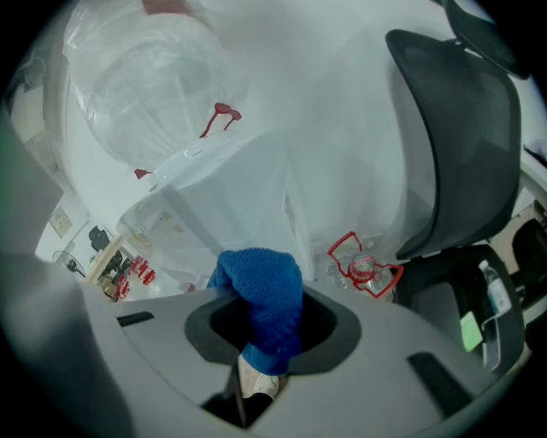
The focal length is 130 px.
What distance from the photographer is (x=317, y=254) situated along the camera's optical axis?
19.46 inches

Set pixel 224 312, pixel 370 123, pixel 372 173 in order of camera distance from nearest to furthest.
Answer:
pixel 224 312
pixel 370 123
pixel 372 173

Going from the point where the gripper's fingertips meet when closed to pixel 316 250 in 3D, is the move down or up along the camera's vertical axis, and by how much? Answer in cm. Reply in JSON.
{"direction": "down", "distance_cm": 7.9}

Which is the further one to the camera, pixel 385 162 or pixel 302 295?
pixel 385 162

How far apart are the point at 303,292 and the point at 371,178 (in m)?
0.353

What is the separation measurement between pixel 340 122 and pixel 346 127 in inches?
0.71

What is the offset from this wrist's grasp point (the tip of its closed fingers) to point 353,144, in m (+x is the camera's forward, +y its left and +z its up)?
(0.145, -0.193, 0.222)

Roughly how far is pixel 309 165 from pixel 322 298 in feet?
0.990

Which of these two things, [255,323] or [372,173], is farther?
[372,173]

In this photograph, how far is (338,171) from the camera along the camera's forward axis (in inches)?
11.79

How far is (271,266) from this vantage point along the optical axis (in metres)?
0.074

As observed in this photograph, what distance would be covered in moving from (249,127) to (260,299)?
0.330m

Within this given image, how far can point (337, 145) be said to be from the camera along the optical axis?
26.3 centimetres

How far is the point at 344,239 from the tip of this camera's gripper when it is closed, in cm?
28.4

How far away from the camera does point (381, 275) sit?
0.833 ft

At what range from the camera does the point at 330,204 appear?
0.359 meters

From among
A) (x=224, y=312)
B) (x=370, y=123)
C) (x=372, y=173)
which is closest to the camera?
(x=224, y=312)

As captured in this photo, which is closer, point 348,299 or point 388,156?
point 348,299

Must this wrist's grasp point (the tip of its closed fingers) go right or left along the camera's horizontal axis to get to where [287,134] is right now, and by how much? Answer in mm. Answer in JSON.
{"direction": "right", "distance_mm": 39}

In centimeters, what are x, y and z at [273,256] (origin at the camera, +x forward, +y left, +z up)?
(7.9, 0.0, -2.5)

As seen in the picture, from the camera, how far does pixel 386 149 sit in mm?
236

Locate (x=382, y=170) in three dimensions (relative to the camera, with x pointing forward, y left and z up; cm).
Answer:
(27.0, -28.5, 12.0)

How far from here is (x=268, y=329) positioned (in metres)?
0.061

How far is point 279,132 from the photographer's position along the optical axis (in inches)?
10.52

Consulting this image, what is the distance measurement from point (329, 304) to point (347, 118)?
1.095 ft

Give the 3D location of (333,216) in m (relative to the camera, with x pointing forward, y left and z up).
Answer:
(0.383, -0.187, -0.002)
